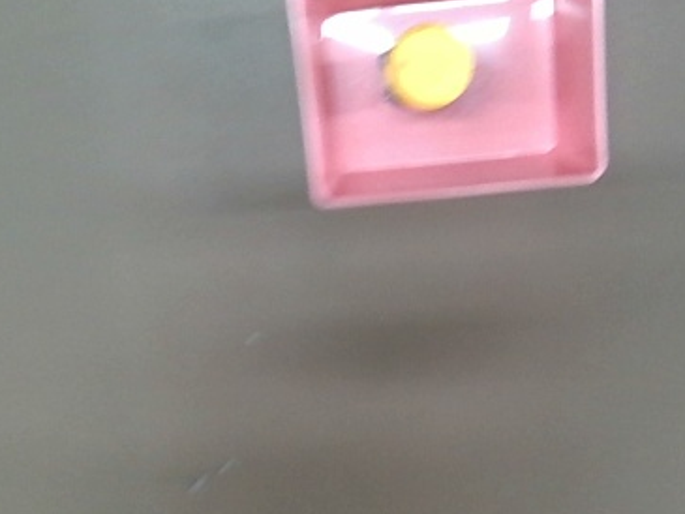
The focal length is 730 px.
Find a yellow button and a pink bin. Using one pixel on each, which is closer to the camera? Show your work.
Yellow button: pixel (430, 68), depth: about 33.6 cm
Pink bin: pixel (329, 167), depth: about 40.8 cm
Depths: 33.6 < 40.8
Closer: yellow button
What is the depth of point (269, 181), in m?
0.43
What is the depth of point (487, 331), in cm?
45.5
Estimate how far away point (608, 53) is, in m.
0.41
